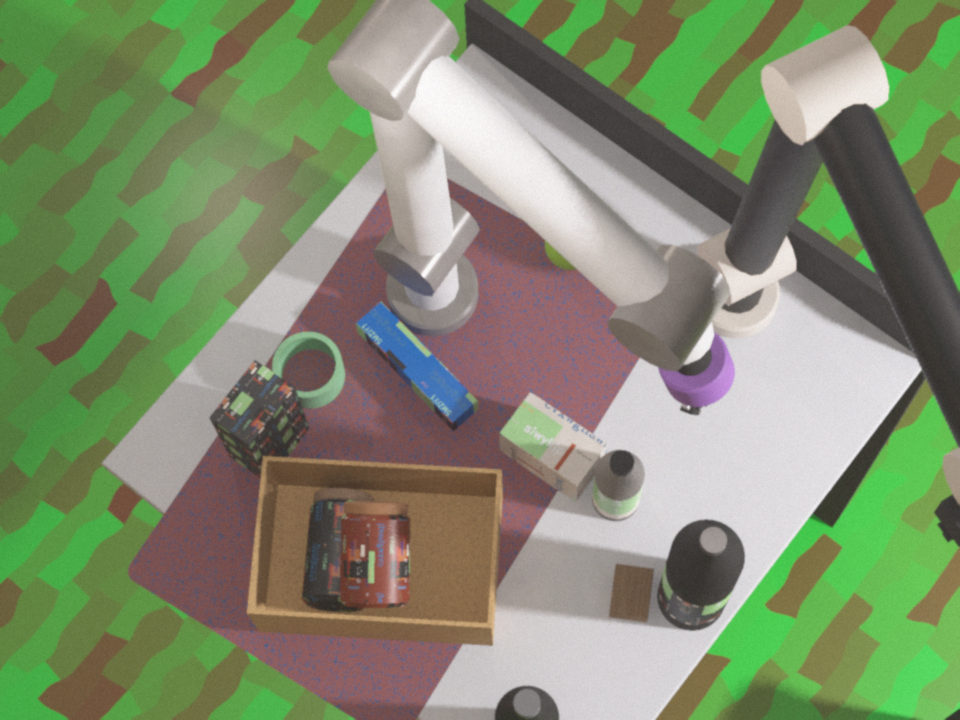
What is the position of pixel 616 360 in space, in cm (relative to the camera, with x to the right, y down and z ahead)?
(18.2, 0.1, 260.6)

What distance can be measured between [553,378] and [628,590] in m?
0.308

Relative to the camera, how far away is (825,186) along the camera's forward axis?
3.650m

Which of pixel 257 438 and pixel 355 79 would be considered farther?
pixel 257 438

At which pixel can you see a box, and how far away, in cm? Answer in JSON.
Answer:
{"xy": [552, 446], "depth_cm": 248.6}

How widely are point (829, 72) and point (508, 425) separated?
75.2cm

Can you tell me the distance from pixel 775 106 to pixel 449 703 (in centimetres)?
91.1

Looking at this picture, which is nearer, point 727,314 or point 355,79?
point 355,79

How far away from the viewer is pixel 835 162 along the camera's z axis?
194.3cm

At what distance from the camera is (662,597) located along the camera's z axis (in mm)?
2437

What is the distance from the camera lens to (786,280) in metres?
2.639

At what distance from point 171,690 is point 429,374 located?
108.5cm

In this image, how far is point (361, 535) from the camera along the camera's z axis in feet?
7.752

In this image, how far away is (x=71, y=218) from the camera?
366.2 centimetres

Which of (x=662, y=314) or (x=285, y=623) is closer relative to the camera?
(x=662, y=314)

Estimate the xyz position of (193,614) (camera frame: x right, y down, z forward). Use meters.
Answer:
(-0.368, 0.327, 2.507)

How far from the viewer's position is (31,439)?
352.3cm

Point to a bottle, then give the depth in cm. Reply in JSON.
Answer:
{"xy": [618, 485], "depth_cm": 240.4}

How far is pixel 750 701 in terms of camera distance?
10.971 feet
